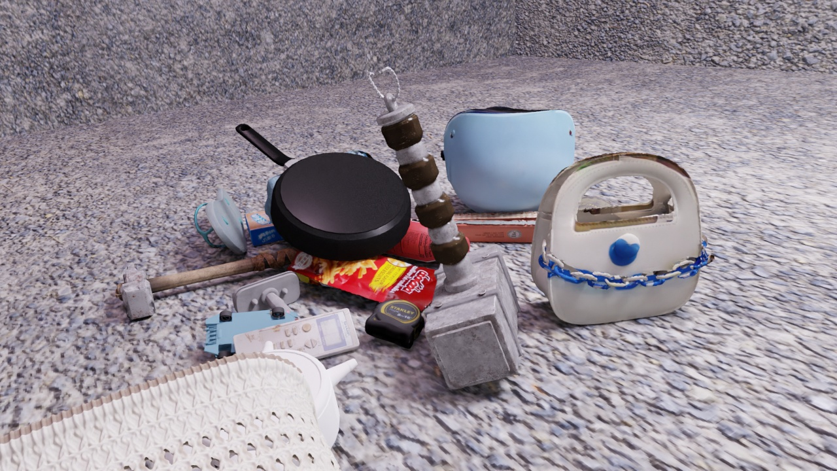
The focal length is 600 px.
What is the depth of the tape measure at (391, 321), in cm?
71.3
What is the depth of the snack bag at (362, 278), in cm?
83.8
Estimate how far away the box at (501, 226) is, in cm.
96.0
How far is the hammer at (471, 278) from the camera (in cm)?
62.5
